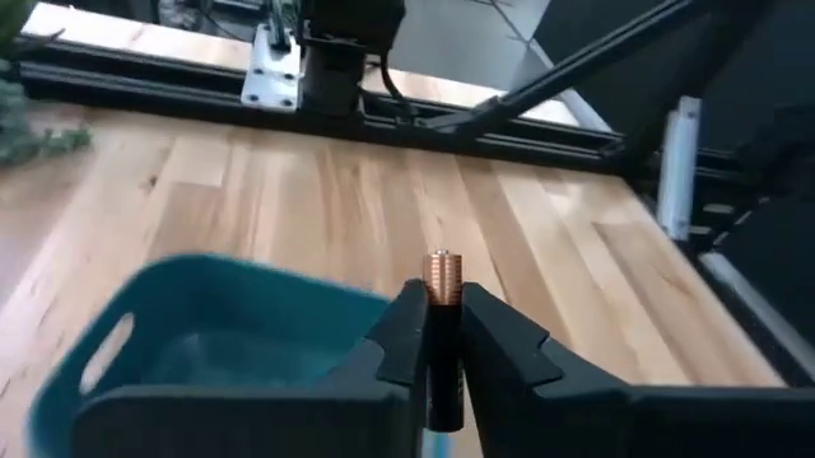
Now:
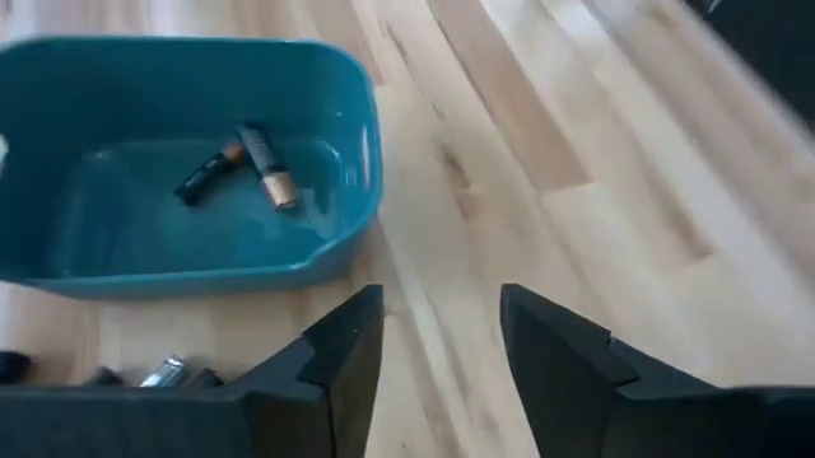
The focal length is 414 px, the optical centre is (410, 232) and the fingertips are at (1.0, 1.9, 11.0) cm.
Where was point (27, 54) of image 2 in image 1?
[184, 265]
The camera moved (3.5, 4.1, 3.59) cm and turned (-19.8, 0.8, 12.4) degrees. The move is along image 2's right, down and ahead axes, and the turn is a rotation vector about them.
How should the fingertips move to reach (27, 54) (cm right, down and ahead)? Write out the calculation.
Same point in image 1: (184, 265)
Lens distortion: small
With the camera's turn undone = (184, 265) rotated by (19.8, -0.8, -12.4) degrees = (171, 171)
Shift in x = 171 - 27 = 144 px
Pixels from centre = 171 - 410 = -239 px
Depth = (focal length · move right - pixels from centre · move ahead) / shift = (414 · 3.5 - (-239) · 3.59) / 144 = (1449 - (-858.01)) / 144 = 2307.01 / 144 = 16.0 cm
Right of the camera ≈ -15.0 cm
Down from the camera ≈ -7.0 cm
Offset = (right, down, depth) - fingertips = (-15.0, -7.0, 16.0) - (1.0, 1.9, 11.0) = (-16.0, -8.9, 5.0) cm
Is that point where the fingertips would close? no
